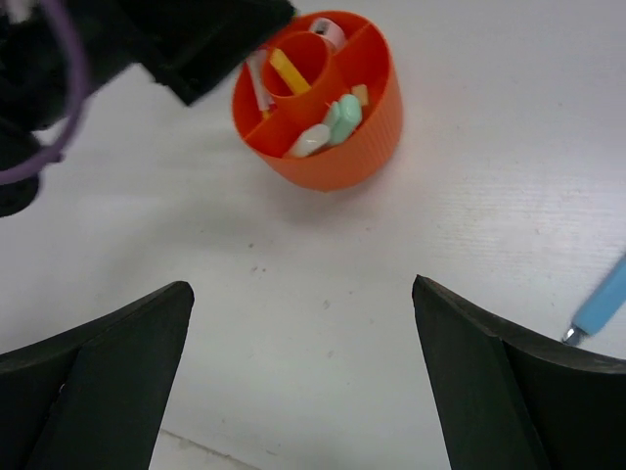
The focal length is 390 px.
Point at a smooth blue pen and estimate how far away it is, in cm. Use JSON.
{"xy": [607, 298], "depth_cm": 28.7}
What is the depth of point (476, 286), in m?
0.33
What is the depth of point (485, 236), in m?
0.34
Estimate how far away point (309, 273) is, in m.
0.39
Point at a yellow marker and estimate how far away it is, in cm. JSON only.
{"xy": [279, 61], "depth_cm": 32.5}
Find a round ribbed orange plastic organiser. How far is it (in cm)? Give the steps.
Location: (362, 63)
Edge pixels: (266, 162), (385, 43)
Span in the image = √((385 − 266)² + (162 − 43)²) = 168 px
True span ≈ 13.9 cm
Depth = focal length × true span ÷ span in the image = 390 × 13.9 ÷ 168 = 32.3 cm
